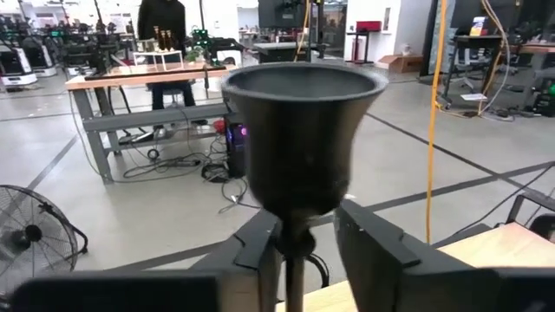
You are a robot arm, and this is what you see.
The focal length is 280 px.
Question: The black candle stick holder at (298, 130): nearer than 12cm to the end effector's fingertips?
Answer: yes

